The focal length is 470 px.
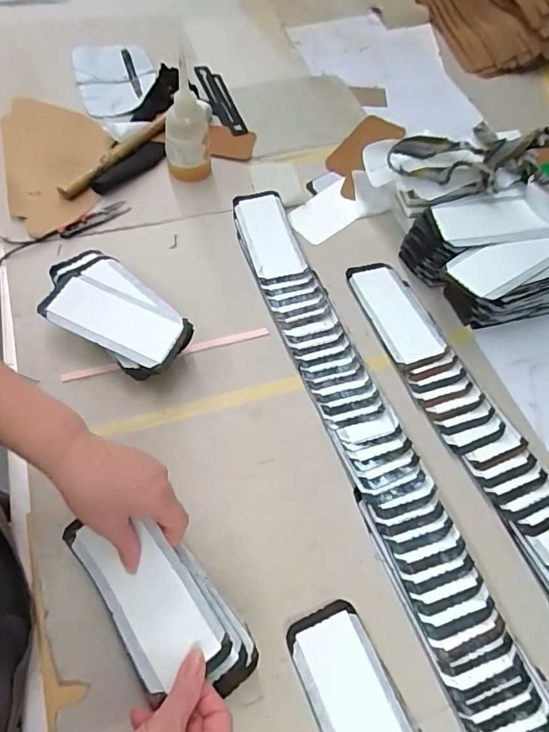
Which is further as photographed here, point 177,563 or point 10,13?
point 10,13

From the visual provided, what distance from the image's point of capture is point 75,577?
0.427 m

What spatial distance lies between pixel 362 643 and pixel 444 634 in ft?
0.239

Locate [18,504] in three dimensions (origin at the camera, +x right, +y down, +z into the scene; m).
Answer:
(-0.251, 0.135, 0.446)

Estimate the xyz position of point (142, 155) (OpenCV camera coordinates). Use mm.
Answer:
(-202, -320, 690)

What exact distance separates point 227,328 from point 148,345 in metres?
0.115

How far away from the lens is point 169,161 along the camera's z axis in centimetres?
67.4

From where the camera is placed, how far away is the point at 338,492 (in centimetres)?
49.4

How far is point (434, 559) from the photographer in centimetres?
45.7

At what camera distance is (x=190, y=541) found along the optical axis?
454mm

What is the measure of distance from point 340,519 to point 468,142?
49.3 centimetres

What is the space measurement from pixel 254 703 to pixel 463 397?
37.5 centimetres

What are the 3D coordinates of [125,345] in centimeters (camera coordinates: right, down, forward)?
(-16.2, -2.3, 49.6)

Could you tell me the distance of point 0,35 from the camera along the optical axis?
2.567ft

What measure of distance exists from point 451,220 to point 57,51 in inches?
28.64

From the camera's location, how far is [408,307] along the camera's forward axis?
0.617 m

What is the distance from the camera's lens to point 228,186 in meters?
0.696

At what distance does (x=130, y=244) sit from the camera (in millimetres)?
621

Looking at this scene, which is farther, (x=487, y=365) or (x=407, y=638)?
(x=487, y=365)

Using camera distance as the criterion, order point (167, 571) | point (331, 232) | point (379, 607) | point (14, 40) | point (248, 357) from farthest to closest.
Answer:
1. point (14, 40)
2. point (331, 232)
3. point (248, 357)
4. point (379, 607)
5. point (167, 571)

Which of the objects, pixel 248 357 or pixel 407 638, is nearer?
pixel 407 638

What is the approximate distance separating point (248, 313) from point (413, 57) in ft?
2.378

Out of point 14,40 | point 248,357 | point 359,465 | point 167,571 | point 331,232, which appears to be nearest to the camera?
point 167,571
